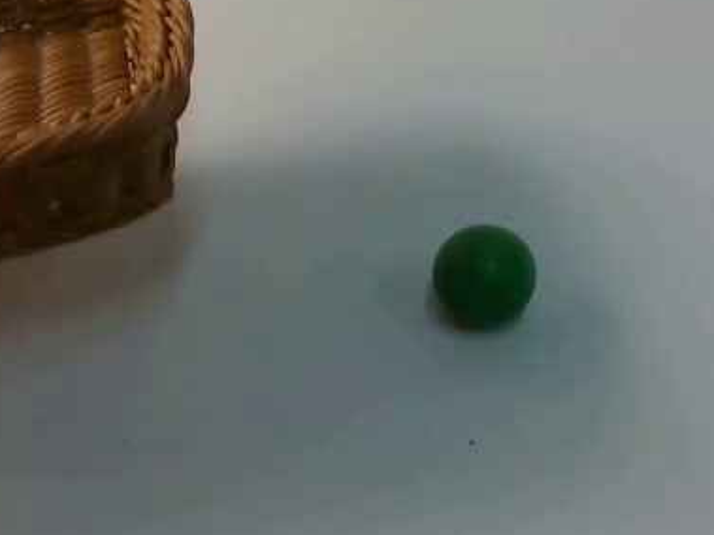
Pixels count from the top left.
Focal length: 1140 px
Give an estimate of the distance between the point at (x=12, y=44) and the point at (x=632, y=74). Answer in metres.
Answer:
About 0.318 m
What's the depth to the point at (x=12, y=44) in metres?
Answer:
About 0.568 m
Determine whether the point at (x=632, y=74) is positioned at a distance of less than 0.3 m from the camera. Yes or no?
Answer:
No
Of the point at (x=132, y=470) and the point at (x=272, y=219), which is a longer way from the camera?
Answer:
The point at (x=272, y=219)
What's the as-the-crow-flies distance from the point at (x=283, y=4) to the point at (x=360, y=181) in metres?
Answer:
About 0.161 m
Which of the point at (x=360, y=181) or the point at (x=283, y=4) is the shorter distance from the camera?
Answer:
The point at (x=360, y=181)
